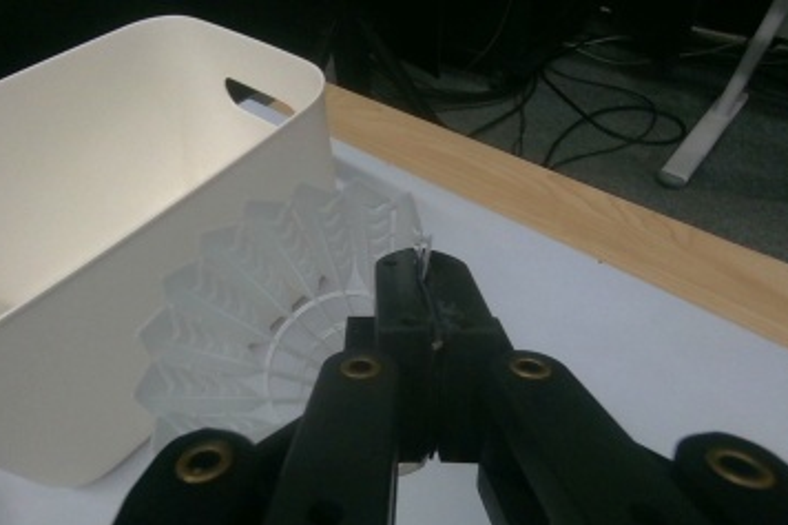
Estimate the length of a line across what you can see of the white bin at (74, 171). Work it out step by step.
Physical span ~ 28.1 cm
Edges: (117, 32), (117, 461)
Span in pixels = 461 - 32 = 429 px
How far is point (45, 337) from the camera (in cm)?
19.5
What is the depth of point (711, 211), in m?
1.225
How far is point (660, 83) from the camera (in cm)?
159.9
